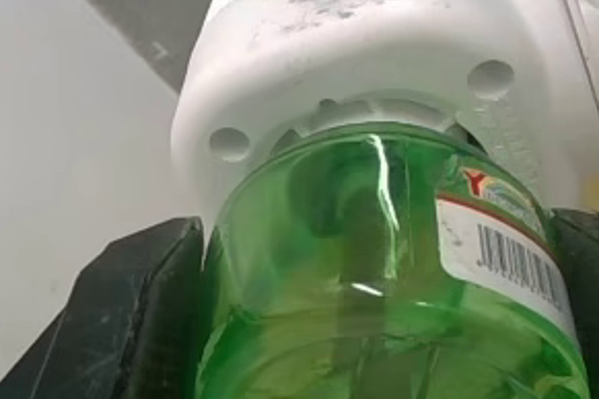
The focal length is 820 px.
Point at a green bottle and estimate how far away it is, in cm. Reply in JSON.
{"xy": [390, 379], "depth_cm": 8.0}
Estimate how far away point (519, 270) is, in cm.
8.0
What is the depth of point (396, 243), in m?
0.079
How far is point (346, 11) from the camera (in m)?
0.094
